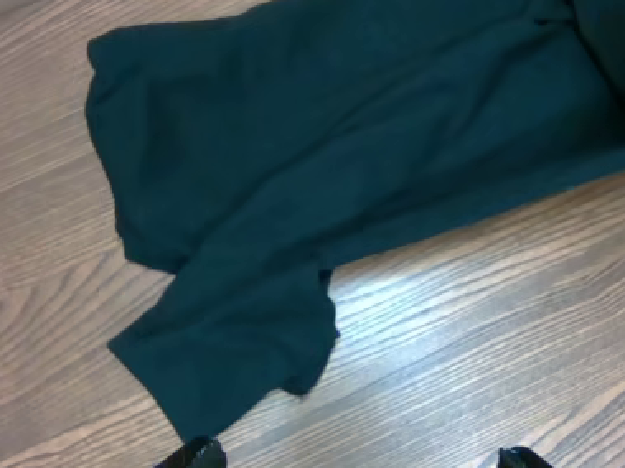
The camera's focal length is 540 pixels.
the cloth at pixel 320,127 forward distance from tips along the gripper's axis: 41 cm
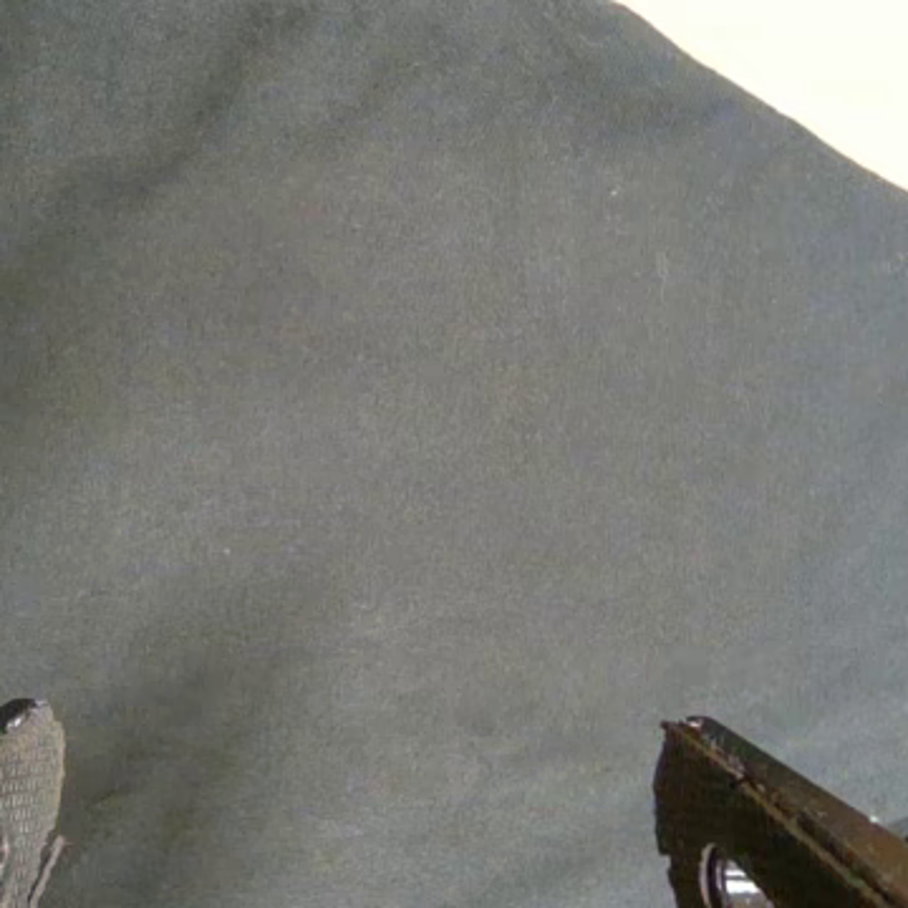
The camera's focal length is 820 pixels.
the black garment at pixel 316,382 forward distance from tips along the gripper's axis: 12 cm
